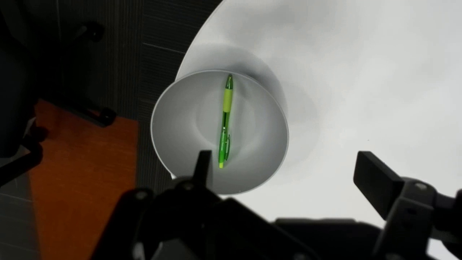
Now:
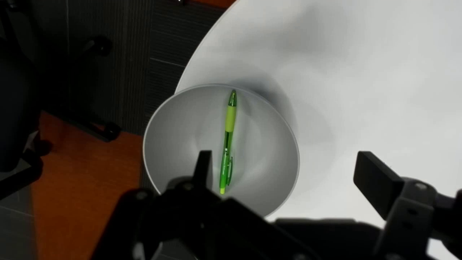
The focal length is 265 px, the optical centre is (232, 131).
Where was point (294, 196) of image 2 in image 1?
[285, 169]
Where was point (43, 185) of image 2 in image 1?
[40, 171]
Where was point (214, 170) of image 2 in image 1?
[213, 147]
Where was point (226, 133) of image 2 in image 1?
[224, 113]
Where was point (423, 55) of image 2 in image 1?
[396, 41]
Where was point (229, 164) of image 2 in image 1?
[226, 141]
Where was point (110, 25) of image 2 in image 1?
[102, 10]
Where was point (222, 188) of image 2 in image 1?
[221, 163]
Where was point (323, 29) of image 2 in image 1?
[309, 18]
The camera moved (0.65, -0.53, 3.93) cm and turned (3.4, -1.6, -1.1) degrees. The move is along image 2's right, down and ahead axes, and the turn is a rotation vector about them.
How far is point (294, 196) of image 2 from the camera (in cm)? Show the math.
Match in image 1: (285, 169)
Lens distortion: small
With the camera's turn undone = (285, 169) rotated by (-3.4, 1.6, 1.1) degrees = (292, 187)
Disparity in y = 187 - 196 = -9 px, too small to triangulate
Estimated depth ~ 36.7 cm
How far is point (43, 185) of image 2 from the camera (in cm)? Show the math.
Match in image 1: (40, 171)
Lens distortion: small
With the camera's turn undone = (40, 171) rotated by (-3.4, 1.6, 1.1) degrees = (48, 183)
Disparity in x = 48 - 43 = 5 px, too small to triangulate
Estimated depth ~ 144.5 cm
